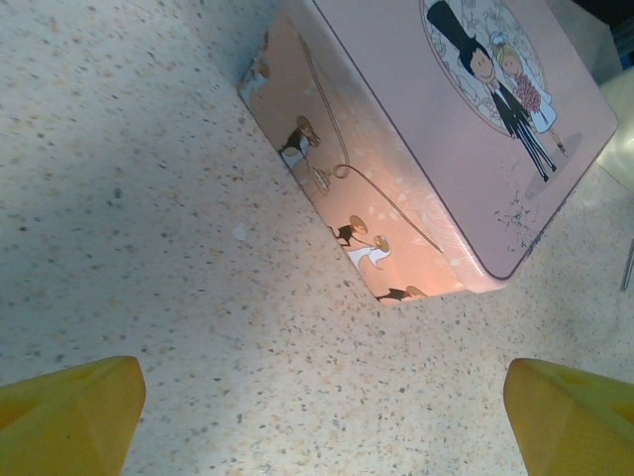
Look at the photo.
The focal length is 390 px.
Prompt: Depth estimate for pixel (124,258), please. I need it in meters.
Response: It's 0.181 meters away.

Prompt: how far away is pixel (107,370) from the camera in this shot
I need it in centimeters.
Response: 8.1 centimeters from the camera.

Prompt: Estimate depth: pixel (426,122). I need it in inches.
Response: I'd estimate 7.2 inches.

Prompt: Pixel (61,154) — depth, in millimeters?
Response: Close to 180 millimeters.

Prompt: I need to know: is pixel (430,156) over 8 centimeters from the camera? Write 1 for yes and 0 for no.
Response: 1

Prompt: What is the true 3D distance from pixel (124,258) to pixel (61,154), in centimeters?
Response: About 5.7 centimeters, straight-line.

